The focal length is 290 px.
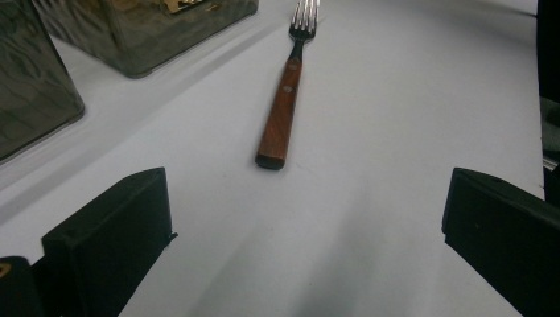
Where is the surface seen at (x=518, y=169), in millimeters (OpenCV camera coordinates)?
(155, 7, 185)

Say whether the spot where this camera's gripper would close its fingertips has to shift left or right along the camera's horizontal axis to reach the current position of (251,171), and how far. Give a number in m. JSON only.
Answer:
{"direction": "left", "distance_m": 0.026}

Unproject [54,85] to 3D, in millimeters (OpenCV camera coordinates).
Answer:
(-118, -38, 149)

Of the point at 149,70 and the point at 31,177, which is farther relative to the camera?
the point at 149,70

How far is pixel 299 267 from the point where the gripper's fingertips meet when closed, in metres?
0.045

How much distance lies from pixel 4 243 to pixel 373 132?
20.0cm

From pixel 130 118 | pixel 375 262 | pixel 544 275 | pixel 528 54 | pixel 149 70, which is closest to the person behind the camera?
pixel 544 275

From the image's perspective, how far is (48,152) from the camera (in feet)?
0.500

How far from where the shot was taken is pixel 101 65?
201 millimetres

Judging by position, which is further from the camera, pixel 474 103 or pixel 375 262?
pixel 474 103

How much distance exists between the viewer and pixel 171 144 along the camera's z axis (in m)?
0.165

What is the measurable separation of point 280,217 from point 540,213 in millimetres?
102

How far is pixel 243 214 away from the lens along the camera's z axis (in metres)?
0.143

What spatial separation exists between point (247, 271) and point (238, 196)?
3.9 cm

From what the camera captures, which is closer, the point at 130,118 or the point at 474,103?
the point at 130,118

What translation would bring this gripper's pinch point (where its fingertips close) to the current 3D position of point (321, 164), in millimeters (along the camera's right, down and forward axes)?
(15, -4, 56)

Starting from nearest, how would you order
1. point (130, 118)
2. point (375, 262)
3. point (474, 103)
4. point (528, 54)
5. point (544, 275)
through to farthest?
1. point (544, 275)
2. point (375, 262)
3. point (130, 118)
4. point (474, 103)
5. point (528, 54)

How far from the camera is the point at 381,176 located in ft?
0.554

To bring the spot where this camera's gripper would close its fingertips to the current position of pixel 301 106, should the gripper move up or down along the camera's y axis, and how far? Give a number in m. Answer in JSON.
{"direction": "up", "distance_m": 0.044}

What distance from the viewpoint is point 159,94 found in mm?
190

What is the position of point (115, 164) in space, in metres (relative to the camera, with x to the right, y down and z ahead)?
(-0.088, 0.003, 0.153)

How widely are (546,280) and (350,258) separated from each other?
0.268ft

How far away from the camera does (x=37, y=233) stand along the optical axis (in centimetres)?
12.6

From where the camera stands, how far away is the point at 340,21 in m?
0.286

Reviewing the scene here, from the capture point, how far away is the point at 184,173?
0.154m

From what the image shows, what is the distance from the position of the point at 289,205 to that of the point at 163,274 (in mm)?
67

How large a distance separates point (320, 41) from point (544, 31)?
28.9 cm
